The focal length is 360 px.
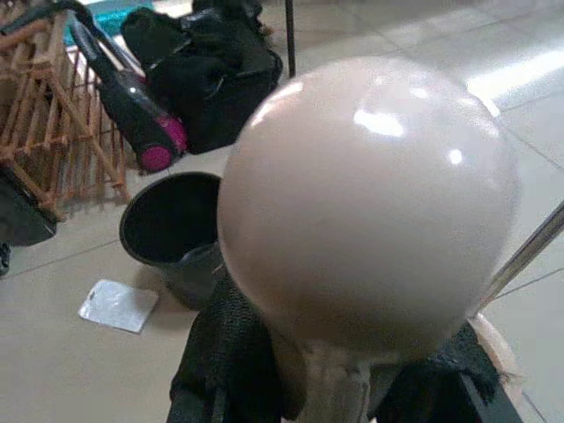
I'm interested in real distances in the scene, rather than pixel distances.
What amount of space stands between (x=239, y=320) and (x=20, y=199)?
44.10 inches

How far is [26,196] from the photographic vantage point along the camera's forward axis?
0.96 m

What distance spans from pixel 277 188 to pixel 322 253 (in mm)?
10

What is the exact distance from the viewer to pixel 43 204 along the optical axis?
1.00 metres

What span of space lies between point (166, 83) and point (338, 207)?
1.09 meters

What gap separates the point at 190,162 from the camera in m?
1.20

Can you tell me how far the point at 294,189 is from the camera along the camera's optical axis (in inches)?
1.80

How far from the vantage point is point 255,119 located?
5.5cm

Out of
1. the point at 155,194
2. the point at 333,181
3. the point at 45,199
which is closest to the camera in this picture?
the point at 333,181

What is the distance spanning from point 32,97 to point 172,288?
718 mm

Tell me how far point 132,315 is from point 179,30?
32.74 inches

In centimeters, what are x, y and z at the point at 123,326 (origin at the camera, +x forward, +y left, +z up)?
(85.7, 39.2, -27.8)

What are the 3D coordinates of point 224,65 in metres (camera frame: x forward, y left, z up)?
(1.036, 0.182, 0.417)

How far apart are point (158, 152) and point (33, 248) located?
1.473 feet

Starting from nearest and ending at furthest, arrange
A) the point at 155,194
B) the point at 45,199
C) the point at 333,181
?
the point at 333,181 → the point at 155,194 → the point at 45,199

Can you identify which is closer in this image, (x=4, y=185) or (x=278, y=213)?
(x=278, y=213)

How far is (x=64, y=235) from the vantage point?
1.05m

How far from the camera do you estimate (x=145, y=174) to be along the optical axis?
3.862ft

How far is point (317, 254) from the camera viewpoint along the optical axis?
4.6 centimetres

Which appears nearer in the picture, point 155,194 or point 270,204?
point 270,204

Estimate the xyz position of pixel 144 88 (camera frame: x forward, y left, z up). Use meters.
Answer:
(1.042, 0.417, 0.354)

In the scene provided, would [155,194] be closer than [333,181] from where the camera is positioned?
No

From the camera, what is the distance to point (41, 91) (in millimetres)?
1011
